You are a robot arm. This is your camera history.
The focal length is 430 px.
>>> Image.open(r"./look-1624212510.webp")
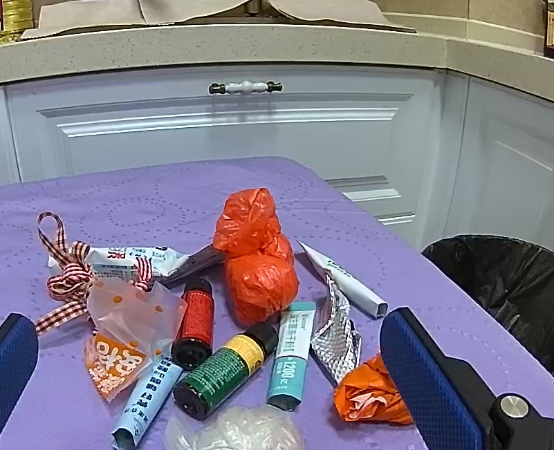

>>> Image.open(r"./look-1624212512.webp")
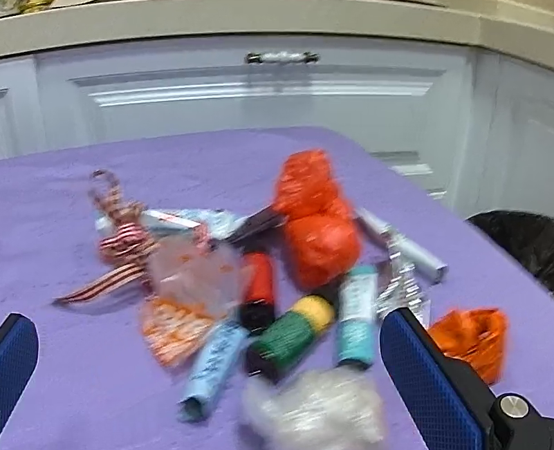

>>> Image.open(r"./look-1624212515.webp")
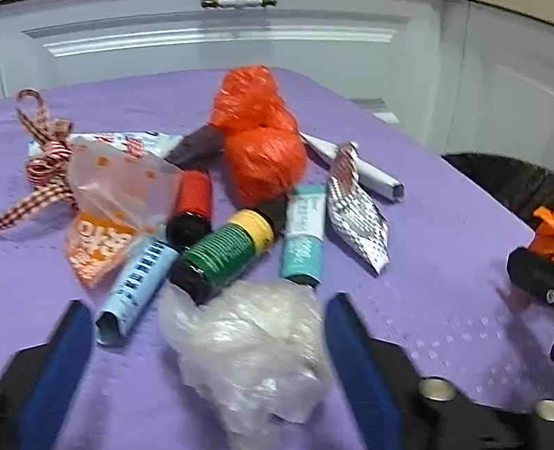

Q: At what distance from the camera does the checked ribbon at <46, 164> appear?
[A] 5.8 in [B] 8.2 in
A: B
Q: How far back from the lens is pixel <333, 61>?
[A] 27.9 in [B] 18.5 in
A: A
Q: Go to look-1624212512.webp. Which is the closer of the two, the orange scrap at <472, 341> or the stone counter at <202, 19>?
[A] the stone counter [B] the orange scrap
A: B
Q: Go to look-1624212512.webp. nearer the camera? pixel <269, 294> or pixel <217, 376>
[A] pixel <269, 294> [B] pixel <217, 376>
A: B
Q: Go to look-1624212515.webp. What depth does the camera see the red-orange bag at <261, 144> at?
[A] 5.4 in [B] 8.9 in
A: B
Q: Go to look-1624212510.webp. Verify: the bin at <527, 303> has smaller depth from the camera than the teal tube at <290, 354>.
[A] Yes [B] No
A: B
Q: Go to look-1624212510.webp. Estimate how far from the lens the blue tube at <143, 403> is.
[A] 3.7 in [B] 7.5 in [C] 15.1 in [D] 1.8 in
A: B
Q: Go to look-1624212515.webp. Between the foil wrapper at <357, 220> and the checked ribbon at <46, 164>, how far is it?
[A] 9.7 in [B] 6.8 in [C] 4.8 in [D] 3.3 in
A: B
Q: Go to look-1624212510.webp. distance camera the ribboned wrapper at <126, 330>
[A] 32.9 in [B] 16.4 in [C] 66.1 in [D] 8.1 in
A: D
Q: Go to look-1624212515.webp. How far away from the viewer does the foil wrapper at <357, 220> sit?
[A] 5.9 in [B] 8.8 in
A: B
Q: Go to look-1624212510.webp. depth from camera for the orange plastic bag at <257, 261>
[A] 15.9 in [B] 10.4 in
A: B
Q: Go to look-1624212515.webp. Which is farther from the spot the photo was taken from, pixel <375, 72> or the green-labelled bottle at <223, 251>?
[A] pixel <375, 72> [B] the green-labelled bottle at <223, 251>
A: A
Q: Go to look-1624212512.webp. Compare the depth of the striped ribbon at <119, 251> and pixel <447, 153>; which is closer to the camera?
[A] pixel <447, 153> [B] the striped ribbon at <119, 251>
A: B
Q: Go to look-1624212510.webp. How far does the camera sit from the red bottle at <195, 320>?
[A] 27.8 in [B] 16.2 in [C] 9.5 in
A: C
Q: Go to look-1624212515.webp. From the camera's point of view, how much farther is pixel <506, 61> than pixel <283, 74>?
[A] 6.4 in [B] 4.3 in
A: B
